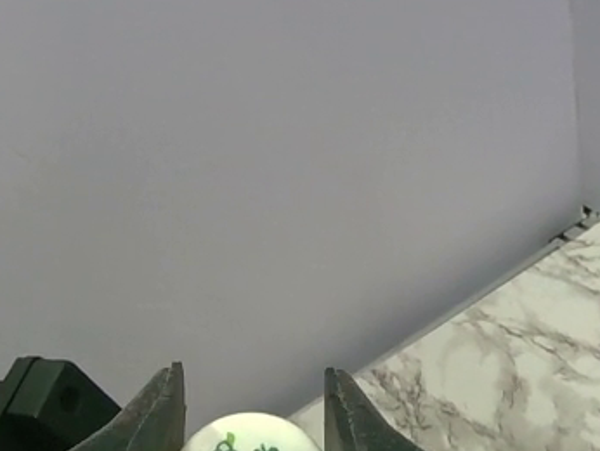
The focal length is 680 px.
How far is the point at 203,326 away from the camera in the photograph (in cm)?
68.5

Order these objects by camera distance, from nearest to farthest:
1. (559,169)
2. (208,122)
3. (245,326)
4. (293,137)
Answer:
(208,122), (293,137), (245,326), (559,169)

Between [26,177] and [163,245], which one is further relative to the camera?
[163,245]

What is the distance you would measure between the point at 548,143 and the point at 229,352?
45.0 cm

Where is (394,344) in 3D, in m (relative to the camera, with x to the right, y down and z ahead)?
(0.116, 0.147, 0.829)

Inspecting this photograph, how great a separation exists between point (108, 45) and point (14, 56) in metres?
0.07

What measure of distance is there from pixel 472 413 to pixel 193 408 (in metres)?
0.29

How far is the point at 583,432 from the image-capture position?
63.1 centimetres

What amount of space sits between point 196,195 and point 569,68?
455 millimetres

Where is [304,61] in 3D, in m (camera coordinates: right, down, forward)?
(0.003, -0.145, 0.628)

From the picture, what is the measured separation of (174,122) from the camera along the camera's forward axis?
590 millimetres

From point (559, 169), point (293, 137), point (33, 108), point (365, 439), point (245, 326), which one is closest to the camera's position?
point (365, 439)

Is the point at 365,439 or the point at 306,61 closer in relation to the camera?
the point at 365,439

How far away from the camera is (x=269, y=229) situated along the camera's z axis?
67.8cm

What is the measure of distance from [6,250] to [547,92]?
59.5 centimetres

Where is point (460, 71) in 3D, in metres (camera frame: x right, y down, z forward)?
(0.164, -0.155, 0.718)

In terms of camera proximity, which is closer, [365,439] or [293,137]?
[365,439]

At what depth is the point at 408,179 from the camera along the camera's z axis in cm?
73.9

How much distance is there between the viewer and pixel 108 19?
0.53 meters

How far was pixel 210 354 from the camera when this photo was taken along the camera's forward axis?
0.70 meters

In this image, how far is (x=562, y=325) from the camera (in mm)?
739

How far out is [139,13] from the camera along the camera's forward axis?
54.3 cm

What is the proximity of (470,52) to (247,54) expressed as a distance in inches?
9.82
